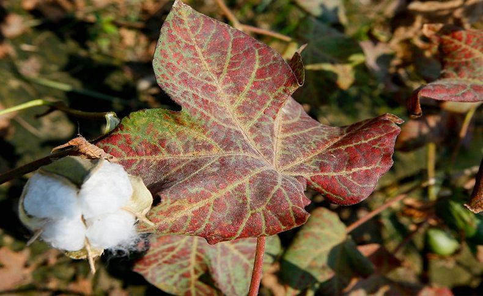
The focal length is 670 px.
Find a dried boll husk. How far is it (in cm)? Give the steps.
Pixel: (84, 206)
Edge pixels: (19, 202), (148, 210)
Span in the image = √((148 − 19)² + (210 − 202)²) = 129 px
True span ≈ 6.0 cm
Depth = focal length × true span / span in the image = 670 × 6.0 / 129 = 31.2 cm
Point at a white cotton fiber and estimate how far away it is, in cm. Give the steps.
Pixel: (105, 190)
Edge pixels: (83, 214), (123, 168)
Span in the image = √((123 − 83)² + (214 − 168)²) = 61 px
True span ≈ 2.8 cm
Depth = focal length × true span / span in the image = 670 × 2.8 / 61 = 30.8 cm
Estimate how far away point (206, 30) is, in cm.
36.9
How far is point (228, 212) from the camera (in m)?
0.34
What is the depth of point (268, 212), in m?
0.34
